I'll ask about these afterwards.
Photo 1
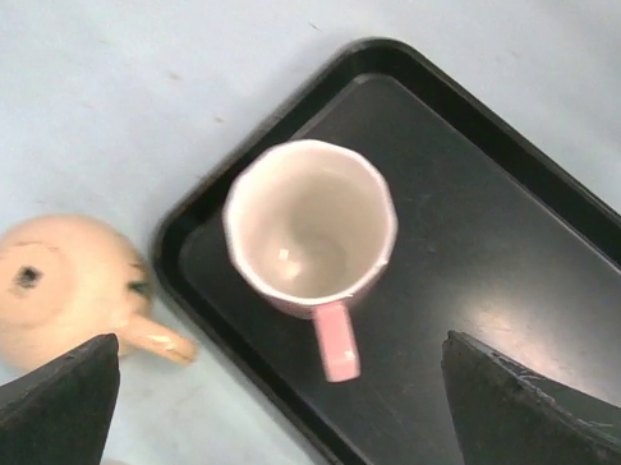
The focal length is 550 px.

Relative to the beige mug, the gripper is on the right.
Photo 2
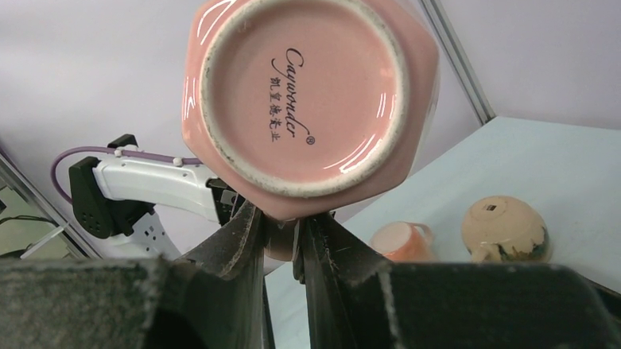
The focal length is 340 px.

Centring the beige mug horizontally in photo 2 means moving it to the left.
